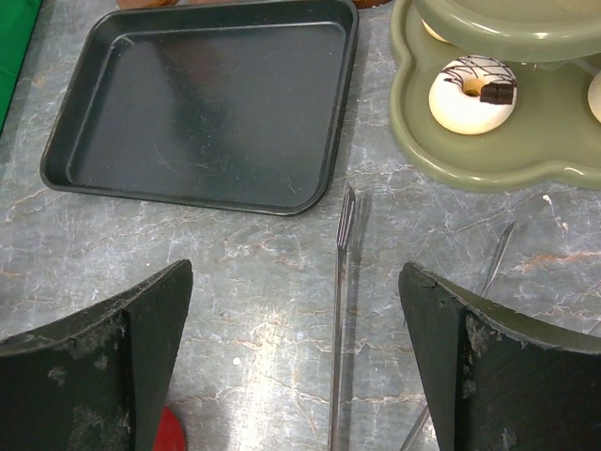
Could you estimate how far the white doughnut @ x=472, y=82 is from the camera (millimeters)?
305
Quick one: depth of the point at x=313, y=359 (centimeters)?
30.4
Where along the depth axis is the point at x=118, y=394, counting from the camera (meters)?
0.090
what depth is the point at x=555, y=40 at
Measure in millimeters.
177
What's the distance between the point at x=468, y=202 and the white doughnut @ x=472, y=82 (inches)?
4.0
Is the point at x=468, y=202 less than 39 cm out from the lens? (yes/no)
Yes
